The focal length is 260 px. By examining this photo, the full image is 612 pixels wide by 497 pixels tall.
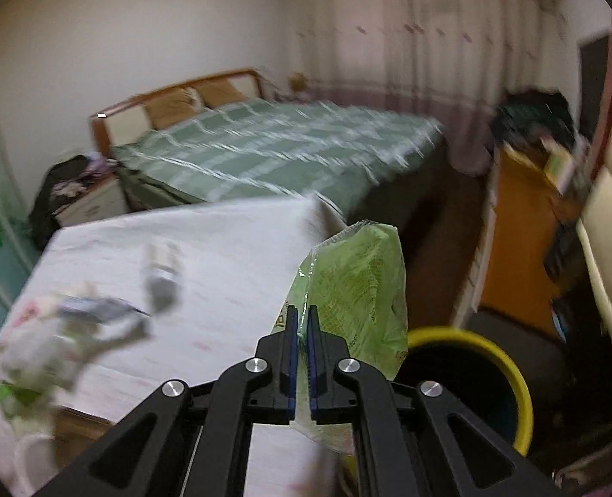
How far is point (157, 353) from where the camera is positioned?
23.5cm

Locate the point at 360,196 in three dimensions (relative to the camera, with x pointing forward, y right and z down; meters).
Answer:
(0.866, 0.186, -0.175)

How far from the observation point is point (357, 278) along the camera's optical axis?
0.155 m

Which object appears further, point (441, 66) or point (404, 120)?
point (441, 66)

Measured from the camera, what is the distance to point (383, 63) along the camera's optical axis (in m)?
2.216

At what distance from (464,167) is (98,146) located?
3433 mm

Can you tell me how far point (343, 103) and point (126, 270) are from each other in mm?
3090

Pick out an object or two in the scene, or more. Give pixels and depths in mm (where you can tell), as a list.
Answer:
- green plastic wrapper (356, 295): 152 mm
- yellow-rimmed bin (512, 380)

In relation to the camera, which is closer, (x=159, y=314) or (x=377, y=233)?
(x=377, y=233)

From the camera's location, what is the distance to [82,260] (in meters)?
0.369

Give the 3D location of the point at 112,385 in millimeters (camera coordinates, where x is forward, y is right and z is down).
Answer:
(198, -209, 149)

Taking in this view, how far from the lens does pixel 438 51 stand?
1781 millimetres

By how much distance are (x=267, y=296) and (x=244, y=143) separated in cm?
133.7

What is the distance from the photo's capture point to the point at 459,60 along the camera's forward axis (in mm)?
1709

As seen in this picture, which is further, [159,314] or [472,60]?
[472,60]

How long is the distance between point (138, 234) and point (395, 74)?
284.8 cm

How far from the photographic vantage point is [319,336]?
0.100 m

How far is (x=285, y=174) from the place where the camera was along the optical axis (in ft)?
3.131
